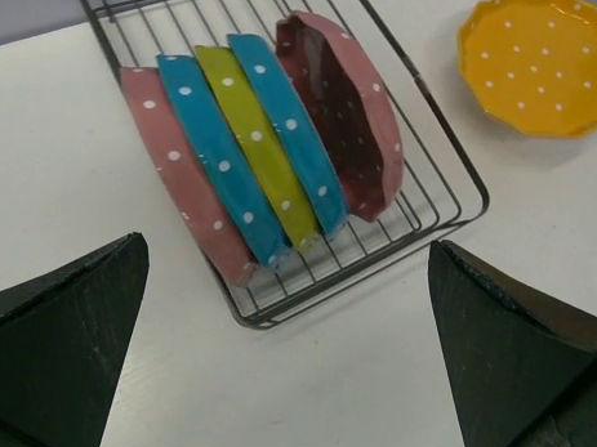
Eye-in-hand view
Lining my fingers up with the pink plate at (183, 177) takes a sideways move of 7.2 cm to the left.
The remaining forward travel before the fingers are even with the pink plate at (183, 177) is 12.4 cm.
The yellow-green plate at (246, 119) is located 20.2 cm from the end effector's fingertips.
